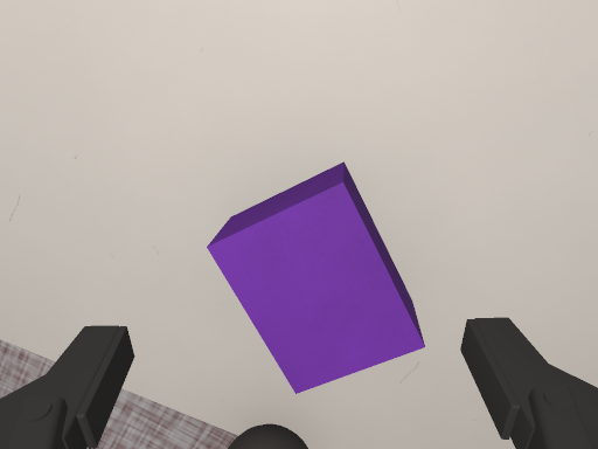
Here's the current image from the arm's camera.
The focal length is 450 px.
In this picture, how far from the camera is the surface at (x=539, y=184), in cm? Leave out the unit.
Answer: 16.4
In this picture, how far from the camera is the block at (x=318, y=281), in cm? Leave out the unit.
Answer: 14.9
In this picture, how far from the camera is the surface at (x=148, y=78), in cm? Leave out the unit.
Answer: 16.6
